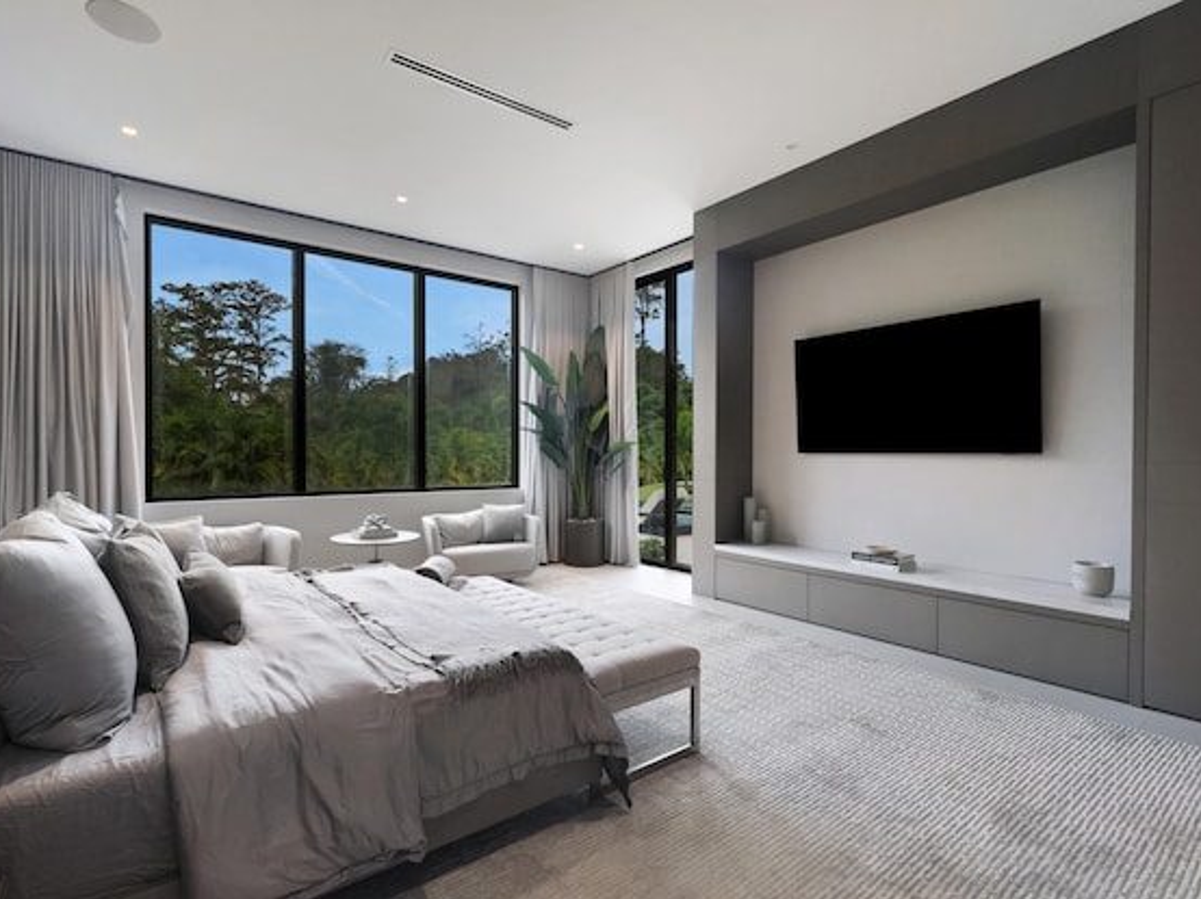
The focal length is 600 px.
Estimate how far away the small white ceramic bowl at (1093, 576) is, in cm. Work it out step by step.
Edges: (1071, 578), (1115, 578)
Actual span ≈ 21.7 cm
Span in pixels = 1115 - 1071 = 44 px
Distance = focal length * actual span / span in pixels = 600 * 21.7 / 44 = 295.9 cm
